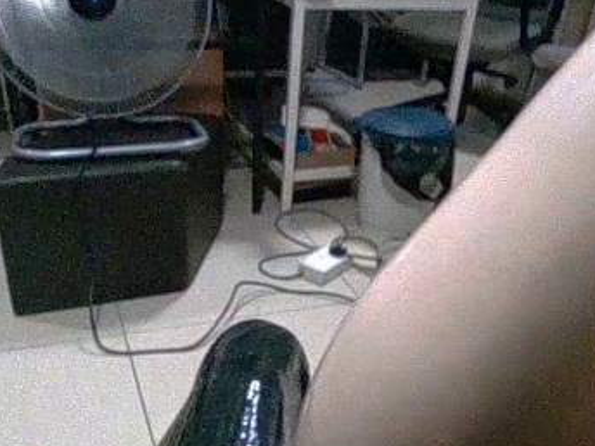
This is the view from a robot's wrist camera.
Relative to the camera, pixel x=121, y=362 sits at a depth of 119.7cm.
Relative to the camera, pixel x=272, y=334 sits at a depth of 8.8cm.
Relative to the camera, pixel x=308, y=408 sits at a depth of 6.2cm.
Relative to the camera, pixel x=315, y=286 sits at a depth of 144.6cm.
